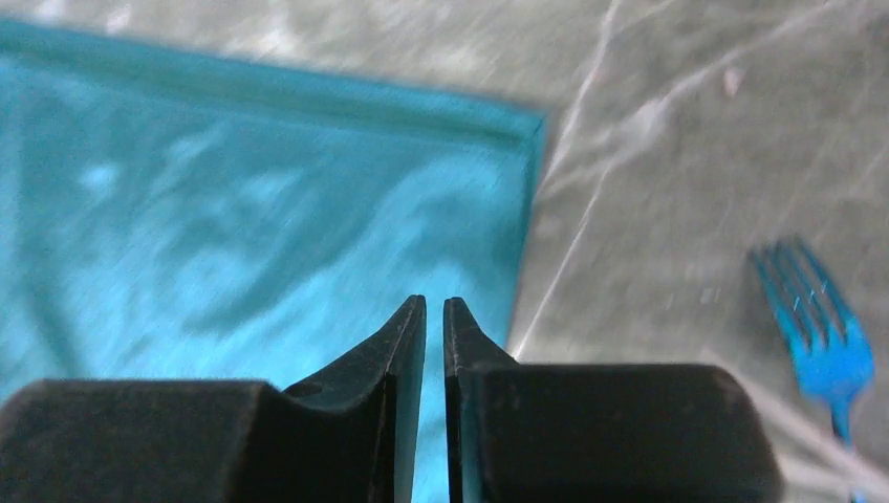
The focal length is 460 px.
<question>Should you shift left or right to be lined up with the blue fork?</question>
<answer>Right</answer>
